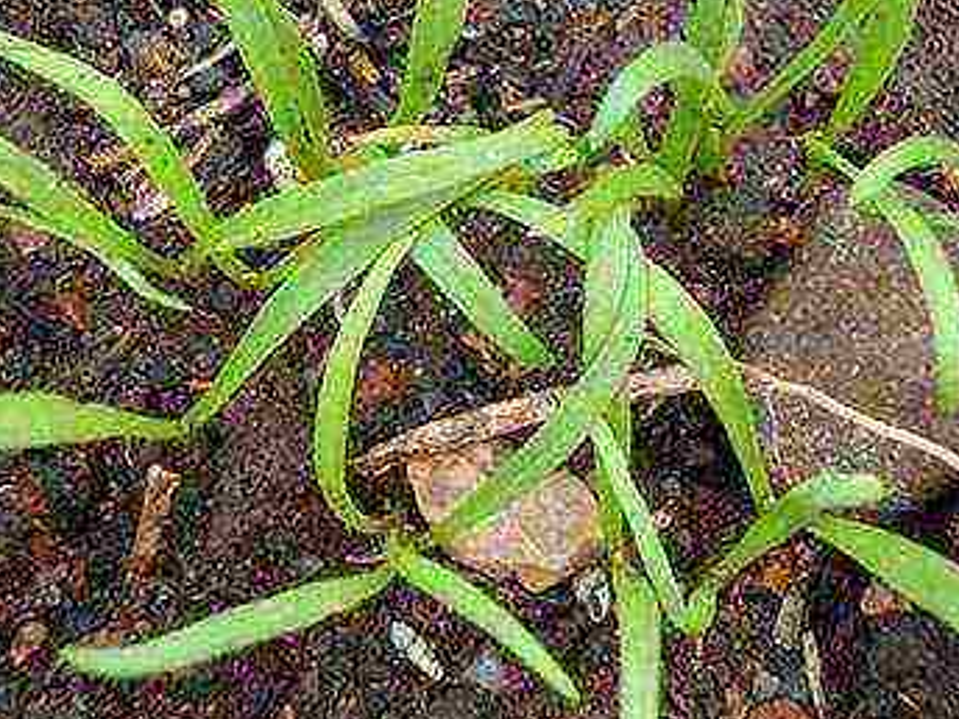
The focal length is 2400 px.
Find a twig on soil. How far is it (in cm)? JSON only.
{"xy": [759, 383], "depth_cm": 23.5}
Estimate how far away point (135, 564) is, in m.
0.23
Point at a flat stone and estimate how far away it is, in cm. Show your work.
Pixel: (876, 355)
Endpoints: (840, 193), (904, 508)
Apparent span = √((904 − 840)² + (508 − 193)²) = 321 px
Real span ≈ 3.2 cm
Depth = focal length × real span / apparent span = 2400 × 3.2 / 321 = 23.9 cm
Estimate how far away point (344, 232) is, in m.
0.21
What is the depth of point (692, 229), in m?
0.25
